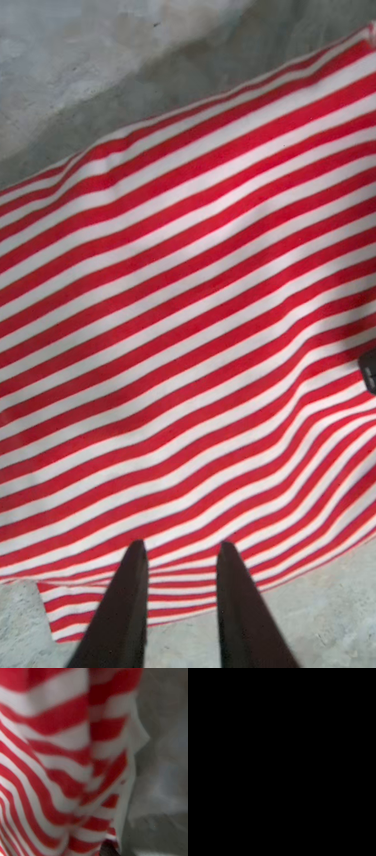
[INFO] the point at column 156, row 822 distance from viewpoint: 85 mm.
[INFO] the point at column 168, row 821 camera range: 82 mm.
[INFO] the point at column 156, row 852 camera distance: 89 mm.
